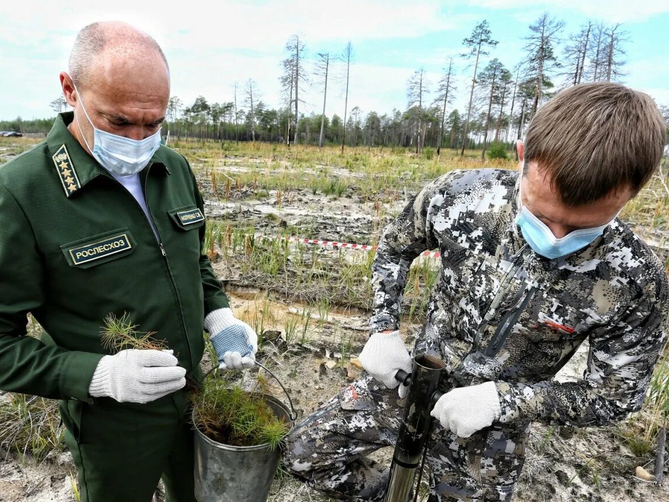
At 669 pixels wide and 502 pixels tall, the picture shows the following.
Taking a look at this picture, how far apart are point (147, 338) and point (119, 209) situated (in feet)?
1.44

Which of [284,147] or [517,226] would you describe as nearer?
[517,226]

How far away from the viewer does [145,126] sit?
132cm

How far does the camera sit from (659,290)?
51.4 inches

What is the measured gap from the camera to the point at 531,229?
4.38 ft

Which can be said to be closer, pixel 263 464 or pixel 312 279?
pixel 263 464

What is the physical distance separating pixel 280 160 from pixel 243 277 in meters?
15.5

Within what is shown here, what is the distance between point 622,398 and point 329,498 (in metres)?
1.40

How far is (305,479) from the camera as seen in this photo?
1.69 m

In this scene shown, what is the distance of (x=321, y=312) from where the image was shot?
356cm

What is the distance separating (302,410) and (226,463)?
4.21ft

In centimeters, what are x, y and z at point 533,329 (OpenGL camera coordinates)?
(71, -28, -147)

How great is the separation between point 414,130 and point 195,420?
54862 mm

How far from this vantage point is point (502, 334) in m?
1.52

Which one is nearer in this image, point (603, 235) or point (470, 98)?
point (603, 235)

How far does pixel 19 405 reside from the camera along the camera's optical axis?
2.22 meters

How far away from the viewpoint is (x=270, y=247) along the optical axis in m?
4.71

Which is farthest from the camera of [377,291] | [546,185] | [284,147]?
[284,147]

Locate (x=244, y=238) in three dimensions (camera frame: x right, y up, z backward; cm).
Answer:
(-104, 14, -464)

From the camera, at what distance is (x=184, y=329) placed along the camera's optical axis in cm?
144

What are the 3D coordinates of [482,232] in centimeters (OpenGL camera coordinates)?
(56, 7, -153)

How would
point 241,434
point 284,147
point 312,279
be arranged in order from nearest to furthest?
1. point 241,434
2. point 312,279
3. point 284,147

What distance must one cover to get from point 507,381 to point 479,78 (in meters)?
39.2
